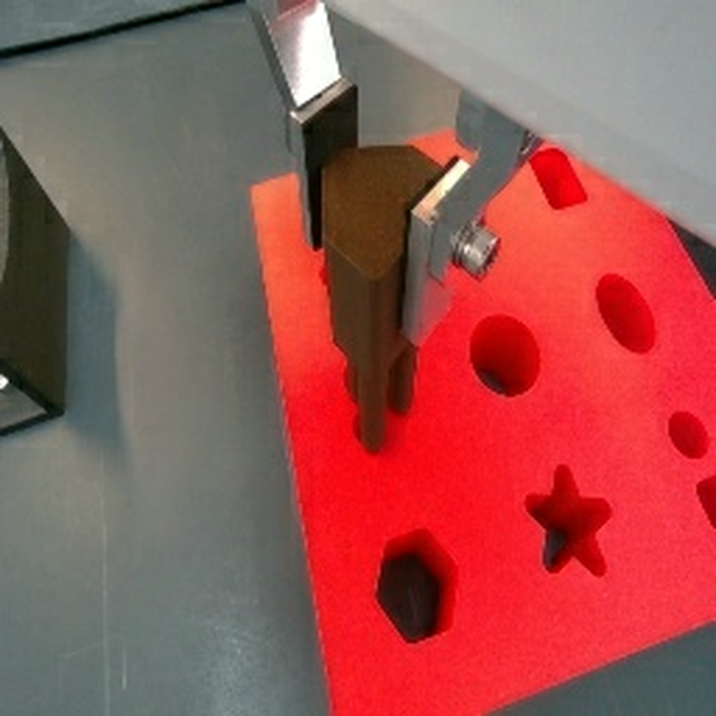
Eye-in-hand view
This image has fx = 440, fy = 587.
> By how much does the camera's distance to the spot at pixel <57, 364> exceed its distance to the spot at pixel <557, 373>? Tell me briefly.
By about 5.6 centimetres.
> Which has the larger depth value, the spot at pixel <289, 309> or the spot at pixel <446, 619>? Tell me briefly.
The spot at pixel <289, 309> is more distant.
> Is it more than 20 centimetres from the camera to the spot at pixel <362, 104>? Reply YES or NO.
YES
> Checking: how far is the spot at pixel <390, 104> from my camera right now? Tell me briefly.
I'd say 35.8 centimetres.
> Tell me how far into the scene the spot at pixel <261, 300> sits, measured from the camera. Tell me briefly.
It's about 29.5 centimetres away.
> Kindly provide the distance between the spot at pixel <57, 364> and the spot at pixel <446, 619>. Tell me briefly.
The distance is about 25.4 centimetres.
